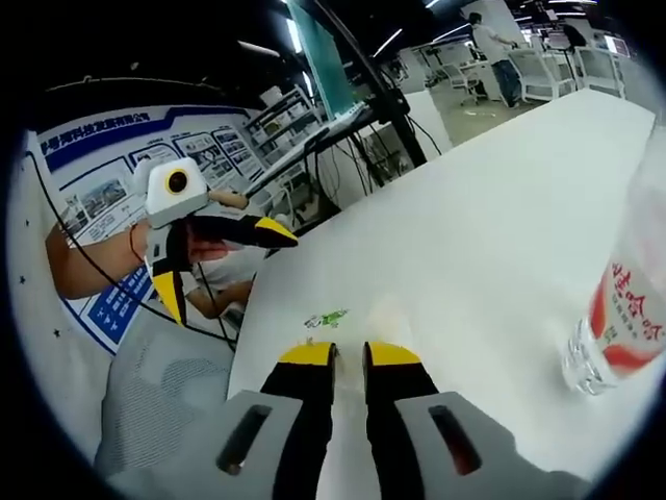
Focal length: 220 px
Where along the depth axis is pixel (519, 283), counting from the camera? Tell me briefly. The distance from the camera to pixel (519, 283) is 13.4 cm.
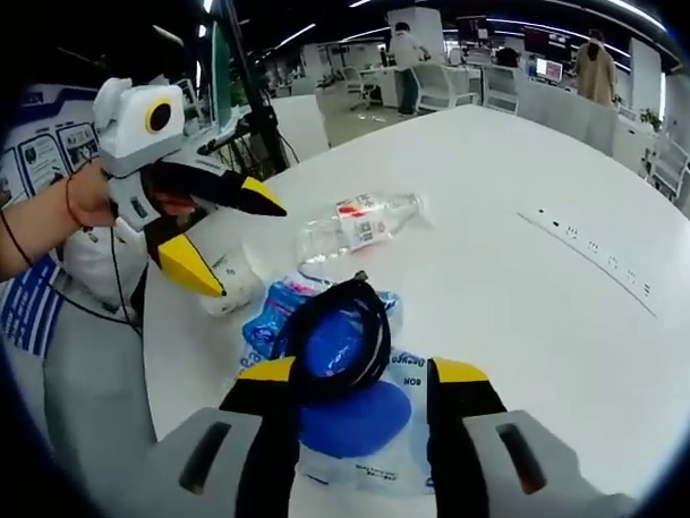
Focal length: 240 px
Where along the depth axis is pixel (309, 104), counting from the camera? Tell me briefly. The distance from the camera to pixel (309, 104) is 165.6 cm.
